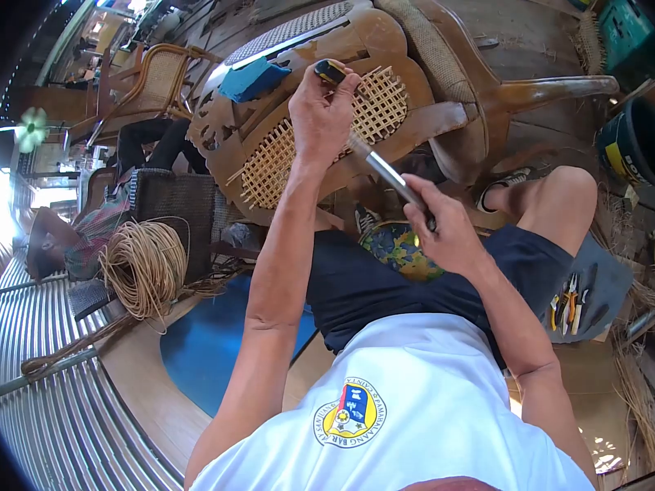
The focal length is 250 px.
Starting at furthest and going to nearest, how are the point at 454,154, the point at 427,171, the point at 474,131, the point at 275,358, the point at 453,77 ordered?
the point at 427,171
the point at 454,154
the point at 474,131
the point at 453,77
the point at 275,358

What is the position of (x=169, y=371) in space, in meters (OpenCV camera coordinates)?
(-0.528, 0.397, 0.628)

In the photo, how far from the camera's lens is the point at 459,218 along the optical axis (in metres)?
0.271

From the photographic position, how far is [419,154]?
80.4 centimetres

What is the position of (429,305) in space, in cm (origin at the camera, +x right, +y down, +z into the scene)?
(17.7, 10.5, 40.5)

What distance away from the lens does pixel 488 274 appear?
0.266m

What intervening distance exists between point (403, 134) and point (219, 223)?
110.8 cm

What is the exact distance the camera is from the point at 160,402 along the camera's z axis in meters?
0.495

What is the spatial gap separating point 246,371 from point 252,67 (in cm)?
51.2

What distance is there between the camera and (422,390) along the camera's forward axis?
0.221m

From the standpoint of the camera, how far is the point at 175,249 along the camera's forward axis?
62.3 centimetres

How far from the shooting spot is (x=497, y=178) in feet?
2.045

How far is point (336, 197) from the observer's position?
965mm

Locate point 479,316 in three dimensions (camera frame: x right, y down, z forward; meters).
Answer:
(0.260, 0.120, 0.363)

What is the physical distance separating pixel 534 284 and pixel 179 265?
823 mm

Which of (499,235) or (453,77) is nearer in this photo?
(453,77)

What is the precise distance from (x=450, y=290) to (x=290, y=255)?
0.295m

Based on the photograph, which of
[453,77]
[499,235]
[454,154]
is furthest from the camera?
[454,154]

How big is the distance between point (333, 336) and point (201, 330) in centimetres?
56.1

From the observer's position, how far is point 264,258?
12.65 inches

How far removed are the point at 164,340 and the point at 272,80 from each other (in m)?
0.878

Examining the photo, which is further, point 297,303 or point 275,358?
point 297,303

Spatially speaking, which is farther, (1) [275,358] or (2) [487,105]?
(2) [487,105]
